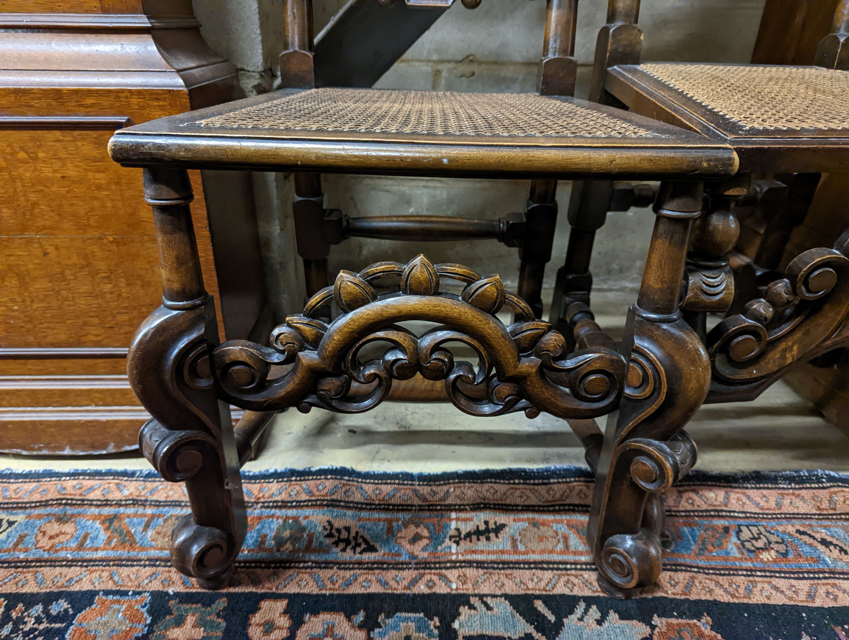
who is bigger, the turned leg at pixel (188, 395) or the woven cane seat panel at pixel (428, 116)? Answer: the woven cane seat panel
I want to know how far the woven cane seat panel at pixel (428, 116) is from the camera. Answer: approximately 61.1 centimetres
Along the viewing direction, how far away is the turned leg at pixel (188, 395)? Answer: approximately 56.4 centimetres
